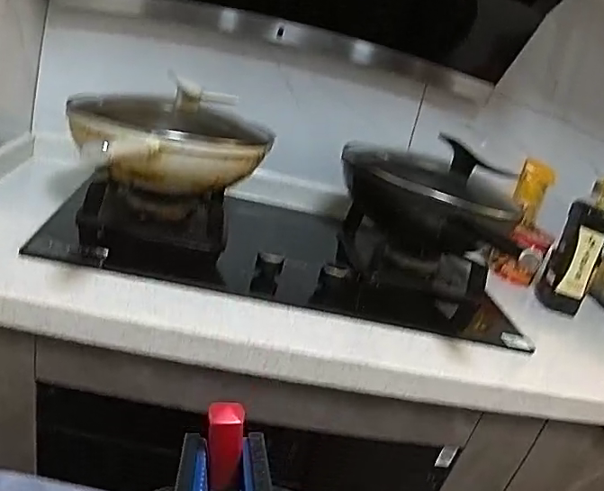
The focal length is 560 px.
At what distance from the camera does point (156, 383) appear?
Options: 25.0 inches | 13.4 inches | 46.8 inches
25.0 inches
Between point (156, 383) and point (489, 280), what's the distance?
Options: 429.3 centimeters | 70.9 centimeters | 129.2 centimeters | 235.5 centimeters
70.9 centimeters
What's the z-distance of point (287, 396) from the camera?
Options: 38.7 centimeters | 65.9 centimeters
65.9 centimeters
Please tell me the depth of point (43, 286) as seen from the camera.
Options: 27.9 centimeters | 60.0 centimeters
60.0 centimeters
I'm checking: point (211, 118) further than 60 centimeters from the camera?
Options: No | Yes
Yes
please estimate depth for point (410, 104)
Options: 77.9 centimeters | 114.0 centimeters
114.0 centimeters
